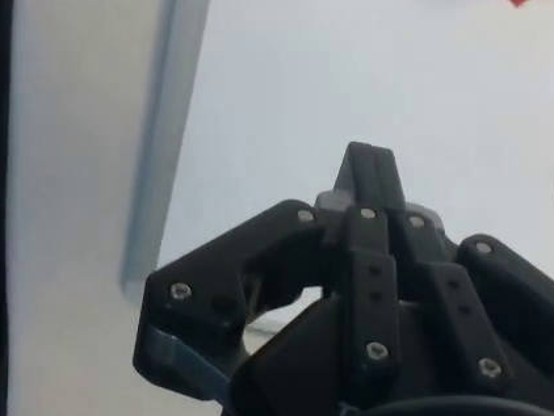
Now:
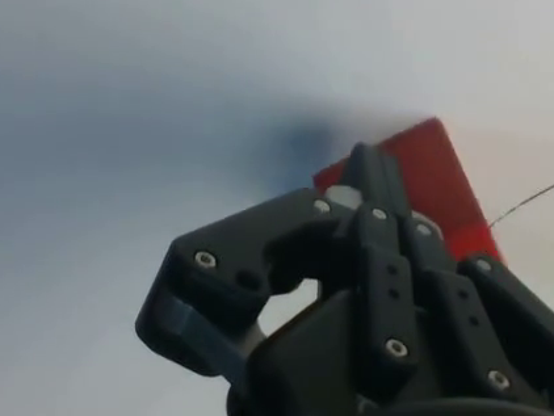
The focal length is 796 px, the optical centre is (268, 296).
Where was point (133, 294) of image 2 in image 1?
[329, 150]
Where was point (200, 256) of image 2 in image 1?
moved
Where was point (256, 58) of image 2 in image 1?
out of view
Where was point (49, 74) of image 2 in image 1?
out of view
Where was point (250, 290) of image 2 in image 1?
moved
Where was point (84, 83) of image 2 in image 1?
out of view
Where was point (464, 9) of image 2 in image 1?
out of view
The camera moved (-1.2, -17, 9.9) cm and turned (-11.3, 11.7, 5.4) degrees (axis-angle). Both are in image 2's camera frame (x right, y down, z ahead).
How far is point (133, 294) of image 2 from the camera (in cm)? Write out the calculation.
Same point in image 1: (329, 150)
Lens distortion: small
Without the rotation = (329, 150) rotated by (11.3, -11.7, -5.4) degrees = (141, -20)
Parallax in y = -20 - 294 = -314 px
Pixels from centre = -20 - 296 = -316 px
Depth = (focal length * move down - pixels from centre * move ahead) / parallax = (796 * (-17) - (-316) * 9.9) / (-314) = (-13532 - (-3128.4)) / (-314) = -10403.6 / (-314) = 33.1 cm
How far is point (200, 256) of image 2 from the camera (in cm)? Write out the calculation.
Same point in image 1: it moved, so can't triangulate
Estimated depth ~ 16.0 cm
